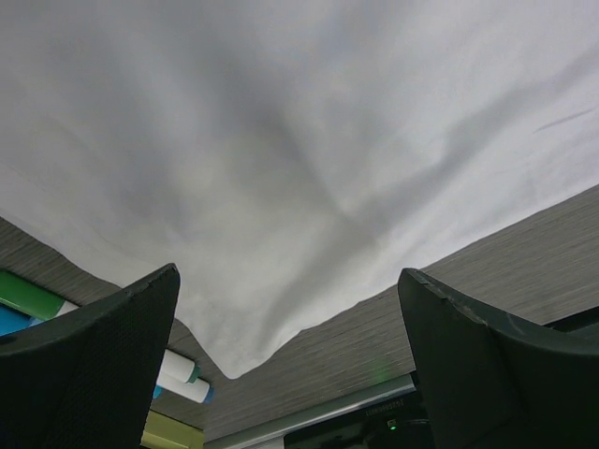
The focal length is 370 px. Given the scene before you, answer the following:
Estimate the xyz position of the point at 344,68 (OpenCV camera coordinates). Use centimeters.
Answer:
(1.5, -5.3, 12.4)

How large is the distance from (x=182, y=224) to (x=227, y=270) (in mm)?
35

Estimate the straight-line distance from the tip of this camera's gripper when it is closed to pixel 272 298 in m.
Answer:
0.055

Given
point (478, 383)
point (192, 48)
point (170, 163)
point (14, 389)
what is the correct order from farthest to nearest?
point (170, 163) → point (192, 48) → point (478, 383) → point (14, 389)

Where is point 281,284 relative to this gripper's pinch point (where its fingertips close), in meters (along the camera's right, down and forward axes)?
(-0.007, 0.012, 0.043)

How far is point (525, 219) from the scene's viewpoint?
0.180 metres

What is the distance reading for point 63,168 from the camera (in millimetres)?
138

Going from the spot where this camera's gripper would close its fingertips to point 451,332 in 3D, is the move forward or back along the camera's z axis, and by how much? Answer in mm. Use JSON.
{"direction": "back", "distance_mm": 49}

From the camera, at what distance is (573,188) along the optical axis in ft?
0.551

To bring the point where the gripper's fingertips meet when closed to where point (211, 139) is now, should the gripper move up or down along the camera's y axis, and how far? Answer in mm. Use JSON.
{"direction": "up", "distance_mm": 50}

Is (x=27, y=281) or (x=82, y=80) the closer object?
(x=82, y=80)

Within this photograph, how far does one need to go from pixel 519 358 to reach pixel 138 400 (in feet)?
0.334

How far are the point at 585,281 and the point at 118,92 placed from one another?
0.861 ft

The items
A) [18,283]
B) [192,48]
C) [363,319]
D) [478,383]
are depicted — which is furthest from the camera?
[363,319]

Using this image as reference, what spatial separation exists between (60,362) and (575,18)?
0.175 metres

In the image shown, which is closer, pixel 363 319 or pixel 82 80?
pixel 82 80

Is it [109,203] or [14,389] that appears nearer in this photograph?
[14,389]

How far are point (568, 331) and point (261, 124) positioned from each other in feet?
0.857

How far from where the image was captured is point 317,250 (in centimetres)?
17.8

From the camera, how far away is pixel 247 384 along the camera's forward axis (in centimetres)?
25.9

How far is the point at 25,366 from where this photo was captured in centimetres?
6.3

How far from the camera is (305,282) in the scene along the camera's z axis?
192mm

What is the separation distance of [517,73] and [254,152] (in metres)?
0.100

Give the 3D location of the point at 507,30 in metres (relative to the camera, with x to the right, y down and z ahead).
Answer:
(0.069, -0.065, 0.121)

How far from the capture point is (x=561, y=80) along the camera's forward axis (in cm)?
13.4

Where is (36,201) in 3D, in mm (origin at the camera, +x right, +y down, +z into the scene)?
(-106, -10, 146)

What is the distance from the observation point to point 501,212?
17.4 centimetres
